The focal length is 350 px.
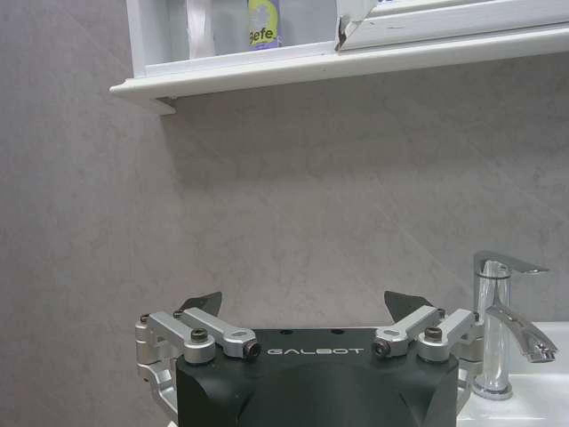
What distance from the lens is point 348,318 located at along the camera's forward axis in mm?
563

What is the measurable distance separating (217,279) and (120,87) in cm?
32.2

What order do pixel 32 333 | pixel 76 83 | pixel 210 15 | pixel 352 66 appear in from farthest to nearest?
pixel 32 333 > pixel 76 83 > pixel 210 15 > pixel 352 66

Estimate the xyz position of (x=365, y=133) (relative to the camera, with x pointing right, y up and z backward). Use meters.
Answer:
(0.123, 0.128, -0.537)

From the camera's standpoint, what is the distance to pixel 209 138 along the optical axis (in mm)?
571

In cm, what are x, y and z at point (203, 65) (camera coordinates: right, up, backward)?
(-10.8, 20.0, -45.8)

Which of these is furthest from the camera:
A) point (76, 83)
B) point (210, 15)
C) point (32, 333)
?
point (32, 333)

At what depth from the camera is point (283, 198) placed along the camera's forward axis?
56.2 centimetres

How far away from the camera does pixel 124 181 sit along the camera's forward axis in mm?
599

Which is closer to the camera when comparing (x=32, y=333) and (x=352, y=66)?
(x=352, y=66)

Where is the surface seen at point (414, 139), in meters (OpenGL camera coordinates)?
(0.196, 0.118, -0.528)

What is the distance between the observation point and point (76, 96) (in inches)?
23.58

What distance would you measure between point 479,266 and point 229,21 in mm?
513

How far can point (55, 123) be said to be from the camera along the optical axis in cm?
60.8

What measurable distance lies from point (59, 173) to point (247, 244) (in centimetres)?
36.3

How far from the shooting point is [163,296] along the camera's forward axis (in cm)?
60.5

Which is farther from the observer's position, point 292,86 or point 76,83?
point 76,83

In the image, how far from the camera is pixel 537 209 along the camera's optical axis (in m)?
0.513

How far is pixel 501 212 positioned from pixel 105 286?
667 mm

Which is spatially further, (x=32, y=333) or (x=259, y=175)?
(x=32, y=333)

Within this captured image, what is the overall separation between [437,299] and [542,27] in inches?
14.92

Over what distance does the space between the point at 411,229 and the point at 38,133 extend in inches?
25.89

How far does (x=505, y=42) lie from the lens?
0.396m
